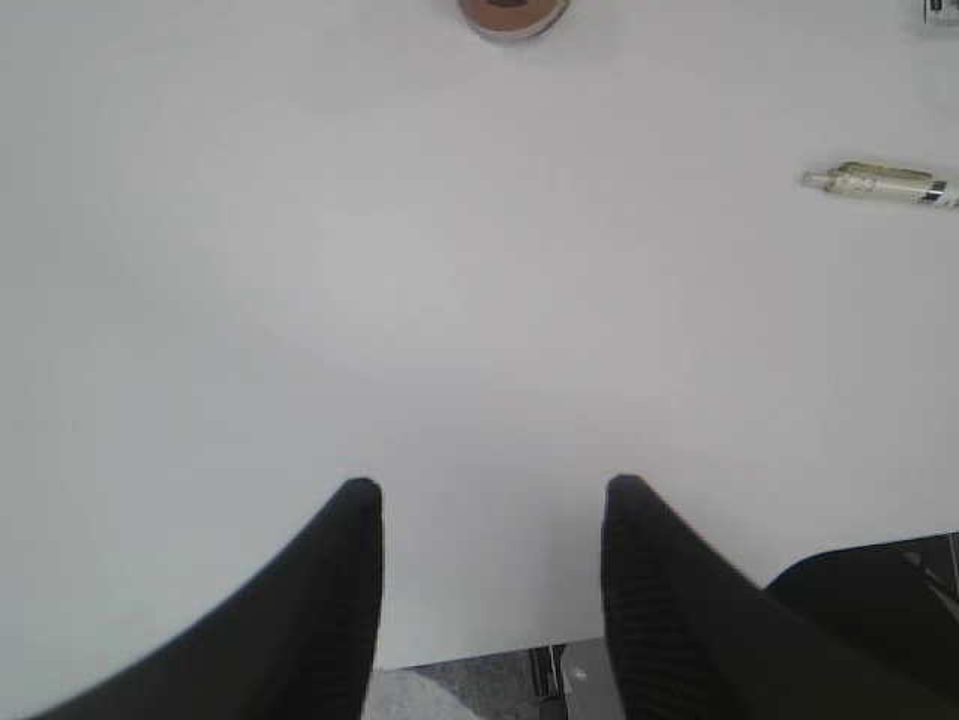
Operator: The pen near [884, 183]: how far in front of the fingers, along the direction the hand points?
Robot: About 24.5 centimeters, forward only.
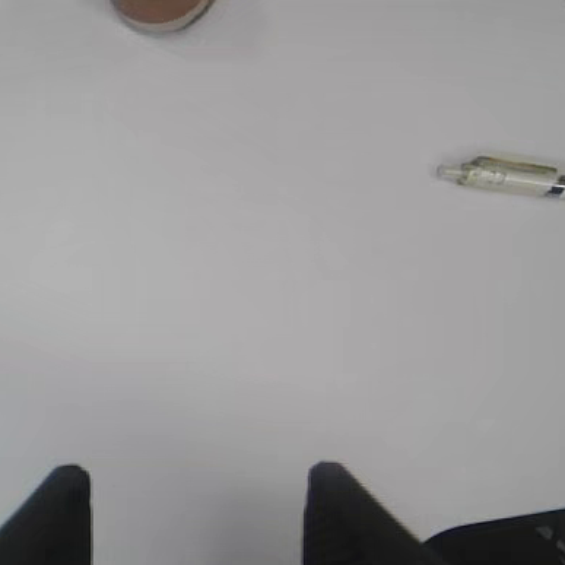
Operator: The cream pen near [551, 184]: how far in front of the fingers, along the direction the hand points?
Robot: About 25.5 centimeters, forward only.
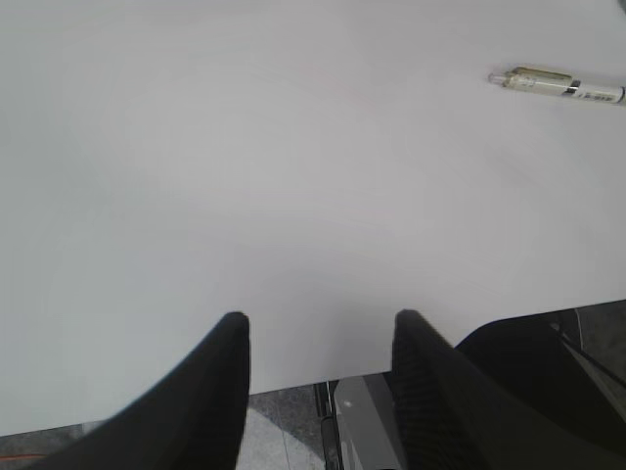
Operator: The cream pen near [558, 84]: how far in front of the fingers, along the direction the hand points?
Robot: About 25.3 centimeters, forward only.
